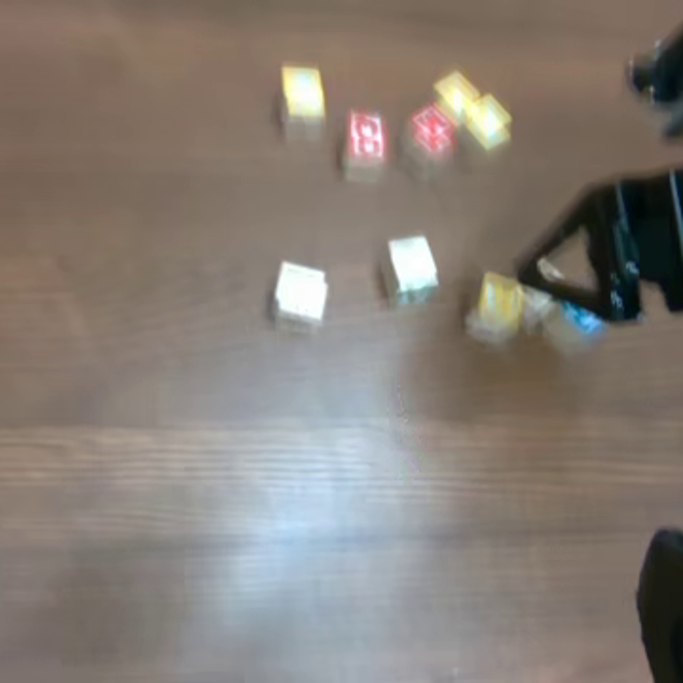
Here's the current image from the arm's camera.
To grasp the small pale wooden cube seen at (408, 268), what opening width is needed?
3.7 centimeters.
